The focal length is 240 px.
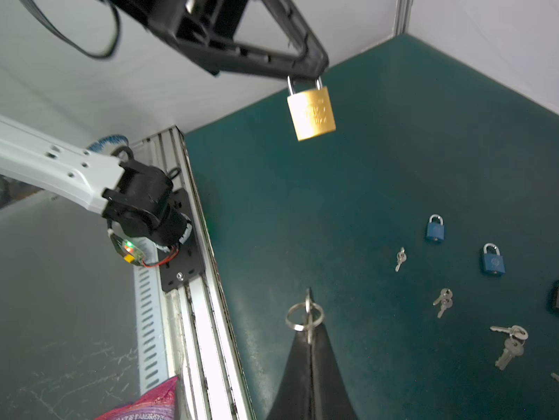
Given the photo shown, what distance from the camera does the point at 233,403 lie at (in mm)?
324

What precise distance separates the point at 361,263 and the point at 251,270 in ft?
0.59

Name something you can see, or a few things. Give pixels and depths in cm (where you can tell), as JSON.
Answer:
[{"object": "key", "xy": [309, 302]}, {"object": "brass padlock", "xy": [311, 114], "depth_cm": 13.8}]

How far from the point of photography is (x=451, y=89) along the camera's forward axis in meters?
0.50

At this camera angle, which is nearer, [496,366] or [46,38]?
[496,366]

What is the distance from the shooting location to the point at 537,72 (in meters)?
0.41

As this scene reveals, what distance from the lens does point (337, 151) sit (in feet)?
1.61

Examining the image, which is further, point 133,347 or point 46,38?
point 46,38

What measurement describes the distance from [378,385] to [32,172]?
46.9 cm

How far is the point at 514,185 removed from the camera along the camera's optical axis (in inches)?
13.94

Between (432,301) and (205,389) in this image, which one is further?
(205,389)

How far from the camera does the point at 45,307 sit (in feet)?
1.55

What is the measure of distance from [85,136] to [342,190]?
2.016ft

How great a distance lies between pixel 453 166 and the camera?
0.40 meters

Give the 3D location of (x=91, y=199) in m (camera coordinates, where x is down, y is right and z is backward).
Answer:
(-0.013, -0.234, -0.334)

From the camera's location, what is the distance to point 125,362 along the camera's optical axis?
385mm

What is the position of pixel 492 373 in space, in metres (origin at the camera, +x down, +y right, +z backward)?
(0.185, 0.255, -0.255)
